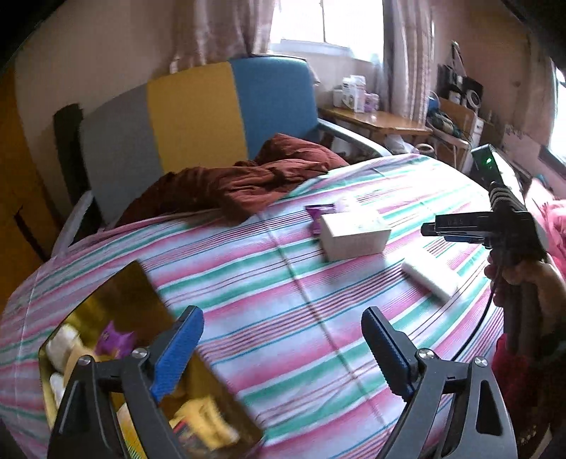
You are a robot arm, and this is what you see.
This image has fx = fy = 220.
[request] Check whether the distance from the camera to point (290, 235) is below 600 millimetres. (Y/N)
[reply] Y
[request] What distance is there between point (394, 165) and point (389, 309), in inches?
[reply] Looks like 19.4 inches.
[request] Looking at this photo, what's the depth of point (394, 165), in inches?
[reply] I'd estimate 22.0 inches.
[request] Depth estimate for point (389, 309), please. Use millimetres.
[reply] The camera is 250 millimetres from point (389, 309).
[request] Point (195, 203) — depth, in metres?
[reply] It's 0.401 metres away.
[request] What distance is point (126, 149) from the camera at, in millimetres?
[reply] I'd say 677 millimetres.
